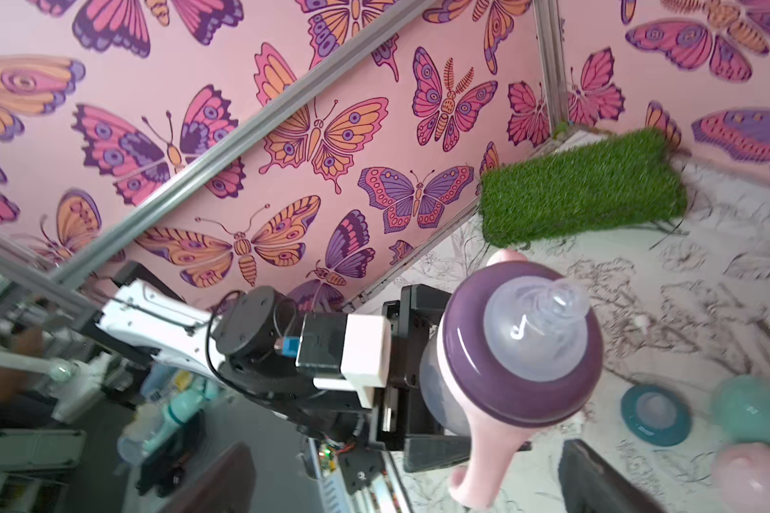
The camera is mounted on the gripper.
* **the teal collar at <654, 415> distance along gripper axis:** 21.6 cm
* **left/right shift for the bottle at <521, 352>:** 4.2 cm to the right
* **the teal cap at <756, 410> left/right of gripper:** right
* **the teal collar at <654, 415> offset from gripper (L/R):** 29.3 cm to the right
* **the bottle at <521, 352> distance from lens:** 11.9 cm
* **range to the teal cap at <756, 410>:** 33.8 cm
